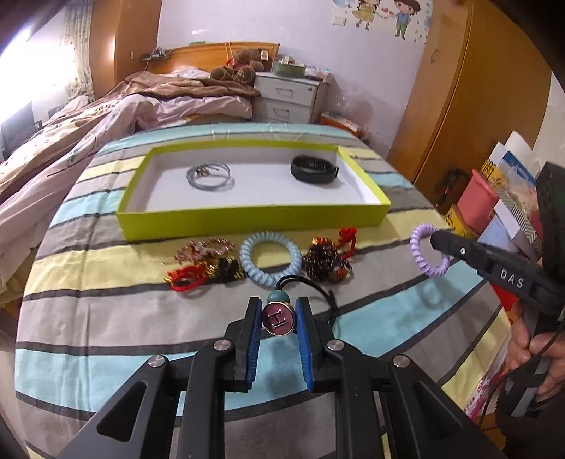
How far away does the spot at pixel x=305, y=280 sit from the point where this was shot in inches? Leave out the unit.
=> 6.7
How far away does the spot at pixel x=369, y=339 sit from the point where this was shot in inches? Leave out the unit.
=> 5.7
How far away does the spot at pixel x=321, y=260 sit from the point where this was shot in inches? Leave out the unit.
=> 6.9
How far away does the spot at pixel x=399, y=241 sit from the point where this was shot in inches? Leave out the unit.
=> 9.1
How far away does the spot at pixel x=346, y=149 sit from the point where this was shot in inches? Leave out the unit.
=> 15.4
